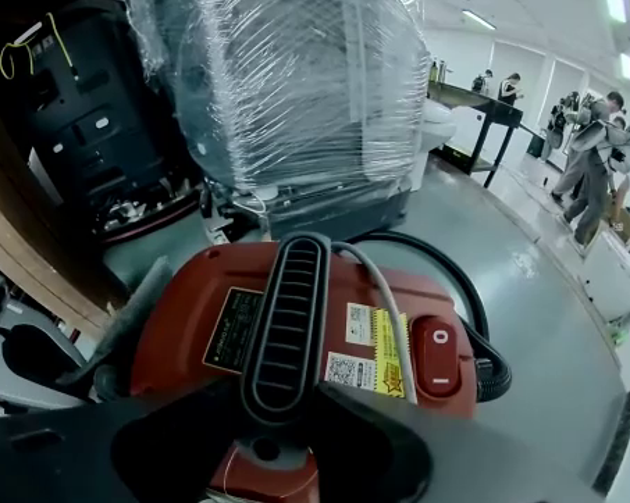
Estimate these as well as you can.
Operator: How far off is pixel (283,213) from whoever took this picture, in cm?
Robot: 54.6 cm.
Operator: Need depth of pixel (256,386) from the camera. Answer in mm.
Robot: 76 mm.
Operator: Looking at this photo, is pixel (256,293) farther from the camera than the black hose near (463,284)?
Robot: No.
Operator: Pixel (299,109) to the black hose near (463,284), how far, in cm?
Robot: 74.7 cm.
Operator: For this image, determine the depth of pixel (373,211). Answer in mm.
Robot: 714 mm.
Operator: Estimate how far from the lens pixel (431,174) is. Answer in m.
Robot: 1.303 m.
